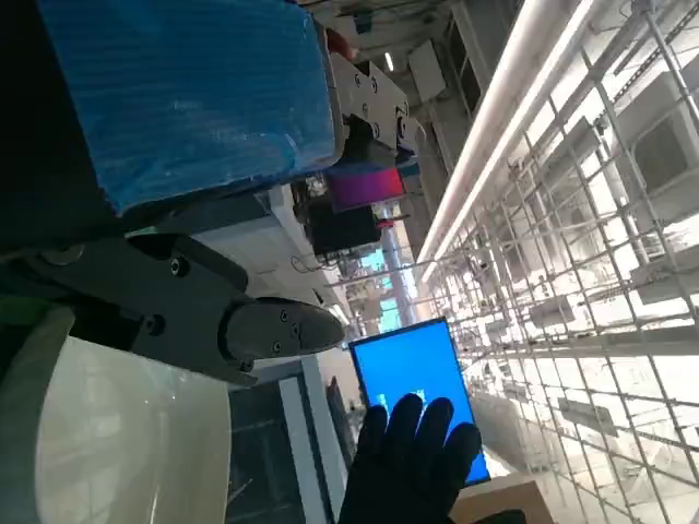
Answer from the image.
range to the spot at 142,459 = 37.6 centimetres
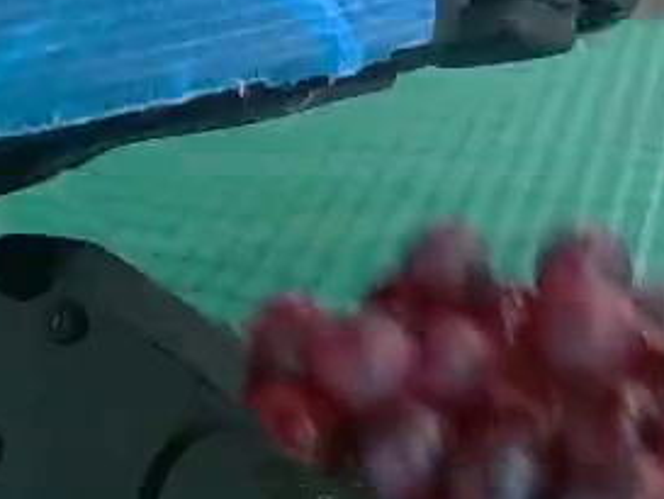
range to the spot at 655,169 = 31.7 centimetres
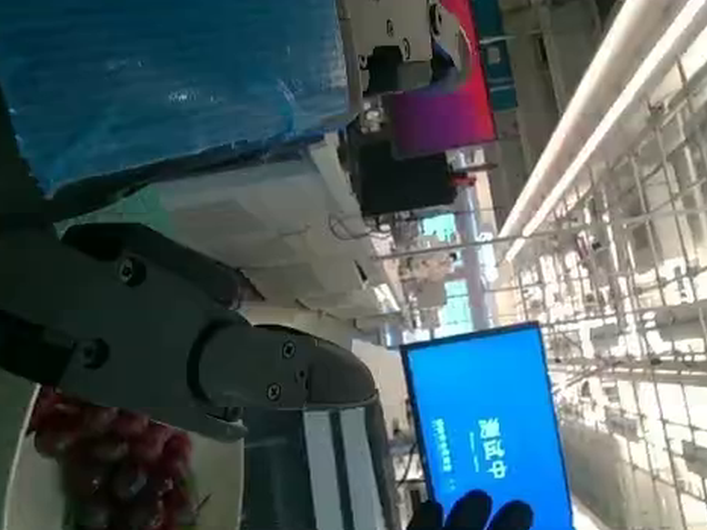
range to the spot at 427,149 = 198.7 centimetres
